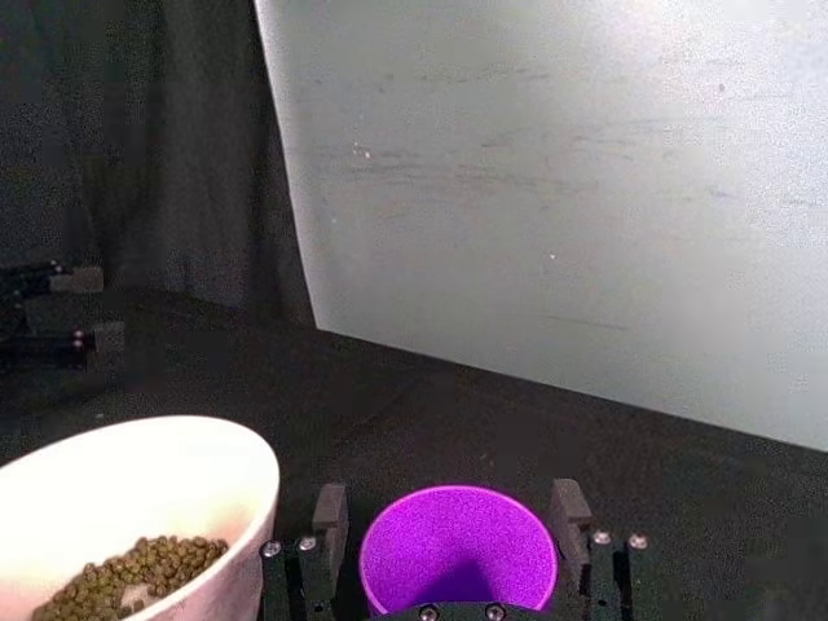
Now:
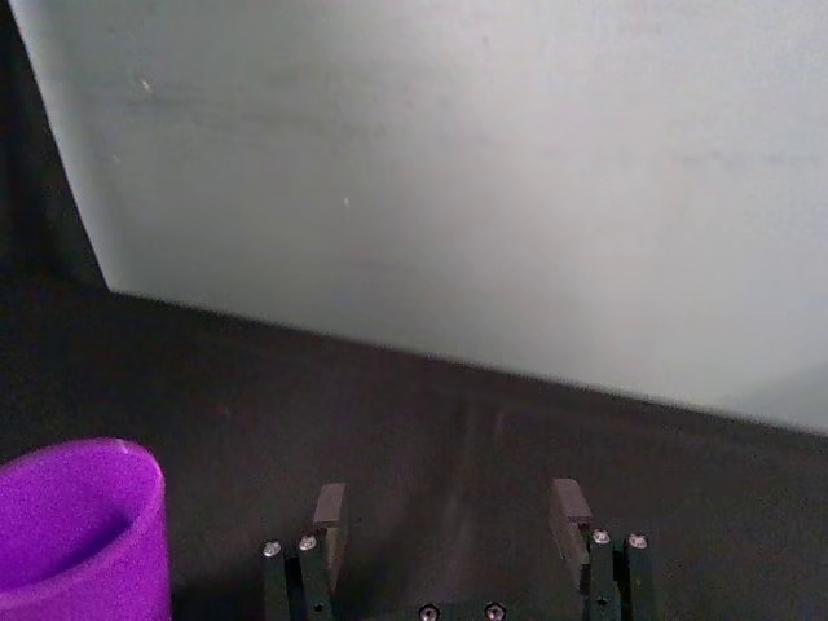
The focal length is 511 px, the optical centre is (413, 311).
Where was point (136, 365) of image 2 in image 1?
[387, 406]
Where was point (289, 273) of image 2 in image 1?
[486, 326]
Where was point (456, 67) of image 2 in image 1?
[684, 119]
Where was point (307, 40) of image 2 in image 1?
[523, 104]
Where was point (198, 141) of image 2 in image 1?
[410, 202]
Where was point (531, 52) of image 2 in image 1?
[778, 96]
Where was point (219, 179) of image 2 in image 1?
[426, 235]
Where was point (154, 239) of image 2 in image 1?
[359, 291]
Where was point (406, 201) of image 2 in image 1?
[619, 255]
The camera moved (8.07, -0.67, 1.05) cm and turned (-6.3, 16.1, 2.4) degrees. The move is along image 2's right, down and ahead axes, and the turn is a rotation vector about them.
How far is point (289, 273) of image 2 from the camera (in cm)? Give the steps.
Match in image 1: (486, 326)
Lens distortion: small
Without the rotation = (486, 326) rotated by (6.3, -16.1, -2.4) degrees = (341, 269)
Parallax in x = 341 - 289 = 52 px
Pixels from centre = 341 - 413 = -72 px
Depth = (focal length · move right - pixels from centre · move ahead) / parallax = (511 · 8.07 - (-72) · 1.05) / 52 = (4123.77 - (-75.6)) / 52 = 4199.37 / 52 = 80.8 cm
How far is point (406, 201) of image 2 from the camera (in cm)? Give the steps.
Match in image 1: (619, 255)
Lens distortion: small
Without the rotation = (619, 255) rotated by (6.3, -16.1, -2.4) degrees = (464, 197)
Parallax in x = 464 - 406 = 58 px
Pixels from centre = 464 - 413 = 51 px
Depth = (focal length · move right - pixels from centre · move ahead) / parallax = (511 · 8.07 - 51 · 1.05) / 58 = (4123.77 - 53.55) / 58 = 4070.22 / 58 = 70.2 cm
